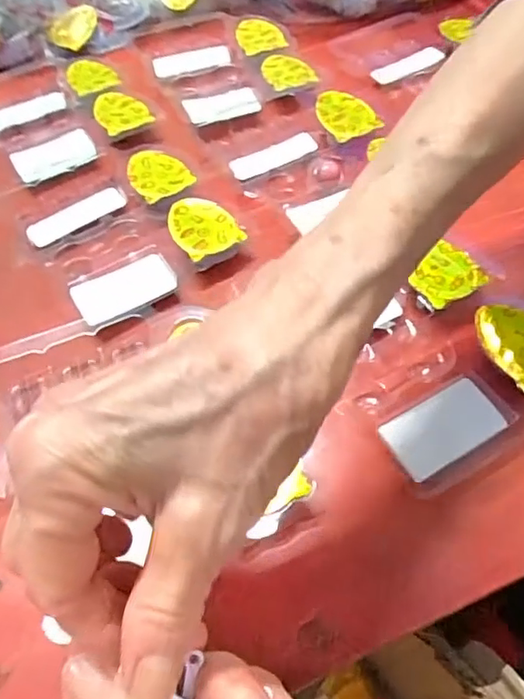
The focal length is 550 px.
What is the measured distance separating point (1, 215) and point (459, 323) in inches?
12.28

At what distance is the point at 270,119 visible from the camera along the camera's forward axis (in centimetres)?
42.6

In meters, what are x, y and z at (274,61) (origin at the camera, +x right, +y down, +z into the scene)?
(0.010, -0.236, 0.448)

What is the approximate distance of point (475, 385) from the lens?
271 millimetres

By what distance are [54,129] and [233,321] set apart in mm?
362

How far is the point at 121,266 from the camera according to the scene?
333 mm

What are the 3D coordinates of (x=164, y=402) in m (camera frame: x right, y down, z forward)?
(-0.024, 0.013, 0.137)

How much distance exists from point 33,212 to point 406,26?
0.361m

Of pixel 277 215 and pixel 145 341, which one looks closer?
pixel 145 341

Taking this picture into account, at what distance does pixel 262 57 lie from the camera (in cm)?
46.0

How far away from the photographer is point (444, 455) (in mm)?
251

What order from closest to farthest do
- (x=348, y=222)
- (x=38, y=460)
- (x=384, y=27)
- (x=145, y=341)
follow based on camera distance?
(x=38, y=460) < (x=348, y=222) < (x=145, y=341) < (x=384, y=27)

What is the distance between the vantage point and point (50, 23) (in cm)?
49.9

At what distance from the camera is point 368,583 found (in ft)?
0.787

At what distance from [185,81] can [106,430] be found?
405mm

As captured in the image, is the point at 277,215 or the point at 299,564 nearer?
the point at 299,564

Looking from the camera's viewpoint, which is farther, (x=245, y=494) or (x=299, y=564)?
(x=299, y=564)

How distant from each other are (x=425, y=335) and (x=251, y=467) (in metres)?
0.197

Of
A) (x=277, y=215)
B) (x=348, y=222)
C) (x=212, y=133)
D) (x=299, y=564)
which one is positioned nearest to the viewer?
(x=348, y=222)

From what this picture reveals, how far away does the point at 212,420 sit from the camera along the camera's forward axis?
0.444 ft

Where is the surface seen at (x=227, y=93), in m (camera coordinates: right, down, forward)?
(-0.028, -0.203, 0.434)

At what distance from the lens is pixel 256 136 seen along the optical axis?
0.420 meters

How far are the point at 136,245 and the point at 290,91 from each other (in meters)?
0.181
